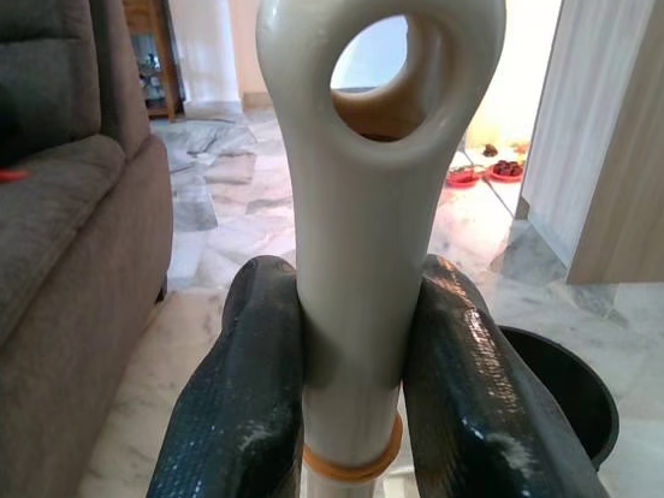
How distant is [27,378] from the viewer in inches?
23.39

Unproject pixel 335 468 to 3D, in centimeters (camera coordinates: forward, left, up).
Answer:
(10.4, -0.1, -4.7)

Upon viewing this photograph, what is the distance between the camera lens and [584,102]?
127.7 cm

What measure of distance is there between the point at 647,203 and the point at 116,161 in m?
1.237

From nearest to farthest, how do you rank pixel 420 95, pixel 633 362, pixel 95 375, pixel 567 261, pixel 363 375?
pixel 420 95, pixel 363 375, pixel 95 375, pixel 633 362, pixel 567 261

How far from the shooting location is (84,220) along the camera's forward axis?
808 mm

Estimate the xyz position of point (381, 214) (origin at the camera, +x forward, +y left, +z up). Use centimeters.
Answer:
(6.6, -0.7, 0.5)

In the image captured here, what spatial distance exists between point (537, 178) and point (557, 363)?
2.867ft

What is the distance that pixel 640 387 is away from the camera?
105.3 cm

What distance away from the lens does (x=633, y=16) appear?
108.7 cm

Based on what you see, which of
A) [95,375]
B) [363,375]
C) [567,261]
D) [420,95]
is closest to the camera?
[420,95]

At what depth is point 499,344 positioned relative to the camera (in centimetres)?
7.2

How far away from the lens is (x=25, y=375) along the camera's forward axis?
0.591 m

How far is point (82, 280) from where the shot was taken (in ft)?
2.585

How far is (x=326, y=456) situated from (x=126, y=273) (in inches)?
36.14

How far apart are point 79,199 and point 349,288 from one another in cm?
84.3

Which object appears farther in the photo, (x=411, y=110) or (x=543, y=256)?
(x=543, y=256)

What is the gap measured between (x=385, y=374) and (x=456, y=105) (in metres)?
0.047

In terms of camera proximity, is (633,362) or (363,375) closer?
(363,375)

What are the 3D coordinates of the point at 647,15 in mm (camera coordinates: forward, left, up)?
(1031, -643, 477)

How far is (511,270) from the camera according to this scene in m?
1.429

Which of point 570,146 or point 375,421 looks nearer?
point 375,421

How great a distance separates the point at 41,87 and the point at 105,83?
0.136m
